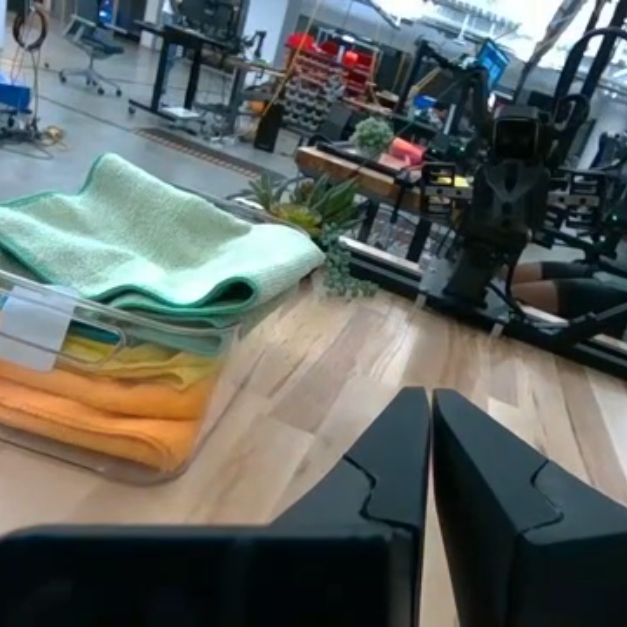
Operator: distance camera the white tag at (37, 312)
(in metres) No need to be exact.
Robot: 0.28 metres.
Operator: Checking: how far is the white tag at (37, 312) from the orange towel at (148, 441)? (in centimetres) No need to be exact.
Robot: It's about 9 centimetres.
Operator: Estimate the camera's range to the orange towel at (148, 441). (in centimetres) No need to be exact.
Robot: Maybe 32 centimetres.
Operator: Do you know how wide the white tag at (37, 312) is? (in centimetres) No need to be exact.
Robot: The white tag at (37, 312): about 3 centimetres.
